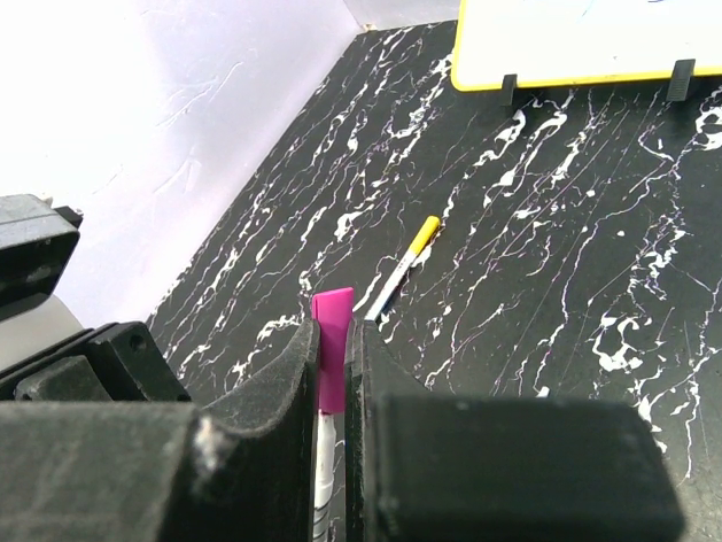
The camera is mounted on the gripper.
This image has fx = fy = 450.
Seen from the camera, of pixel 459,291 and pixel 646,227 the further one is pixel 459,291.
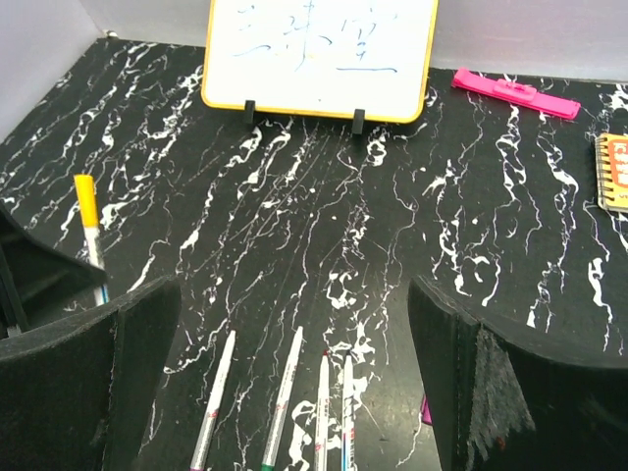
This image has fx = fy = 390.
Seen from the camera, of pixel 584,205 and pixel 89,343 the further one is pixel 584,205.
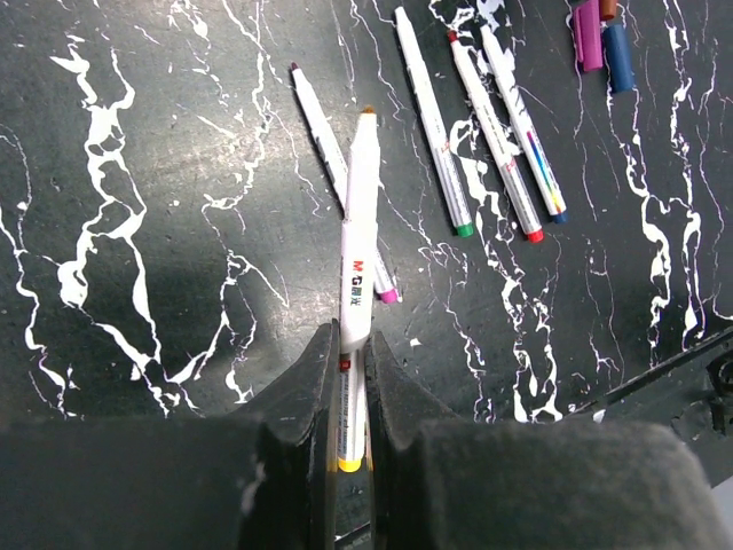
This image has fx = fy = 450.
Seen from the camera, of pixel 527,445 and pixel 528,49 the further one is pixel 528,49.
